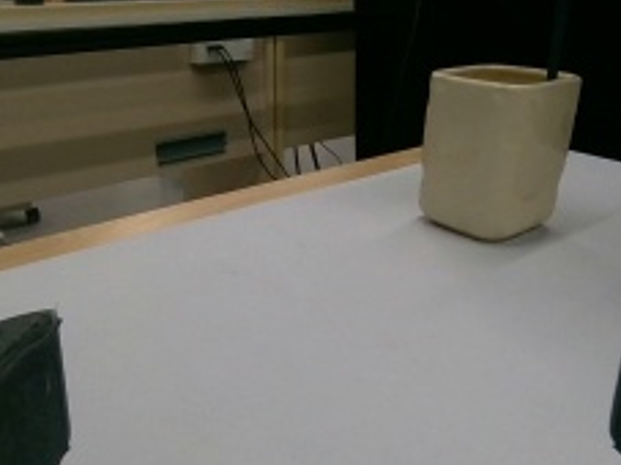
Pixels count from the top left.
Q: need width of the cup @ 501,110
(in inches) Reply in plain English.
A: From the image, the width of the cup @ 501,110 is estimated at 3.9 in.
